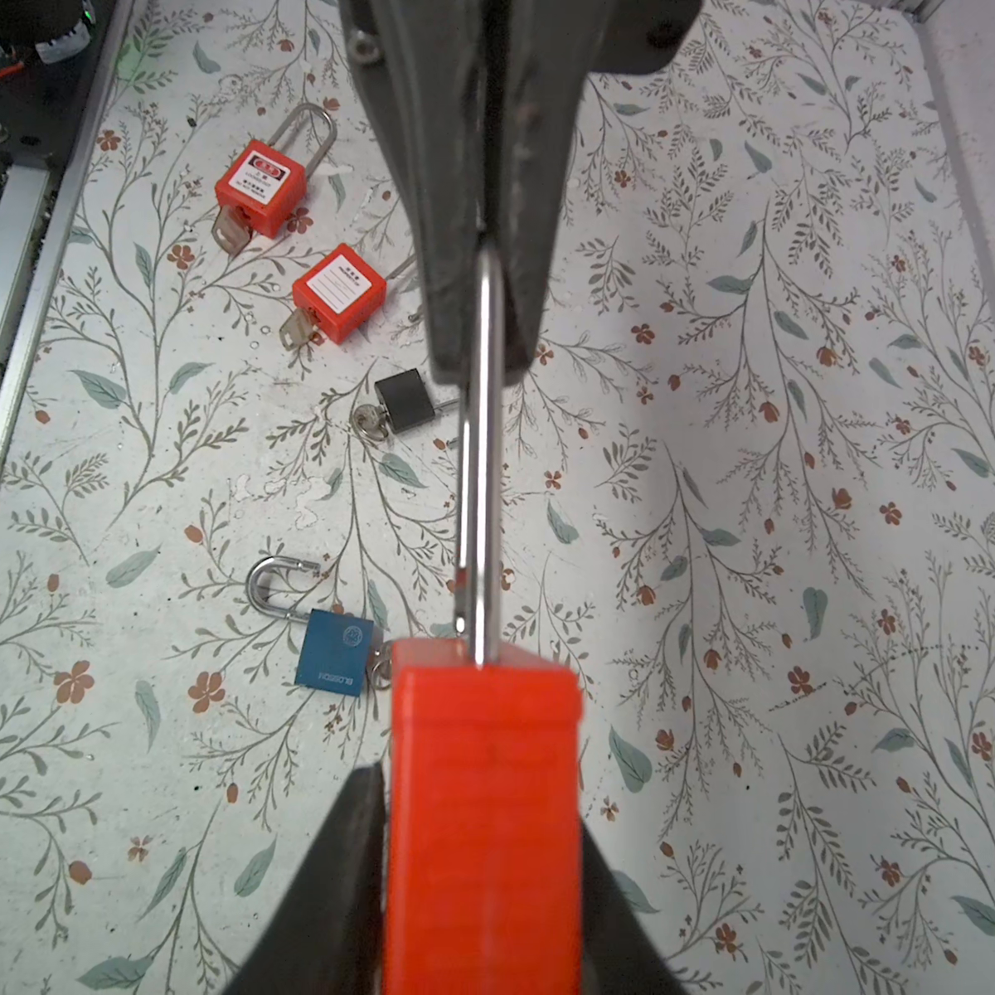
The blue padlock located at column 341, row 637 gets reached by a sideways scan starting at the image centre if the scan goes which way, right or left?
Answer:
left
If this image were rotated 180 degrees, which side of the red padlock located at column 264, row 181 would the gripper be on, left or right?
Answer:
left
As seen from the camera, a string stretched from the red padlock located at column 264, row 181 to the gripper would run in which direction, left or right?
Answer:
right
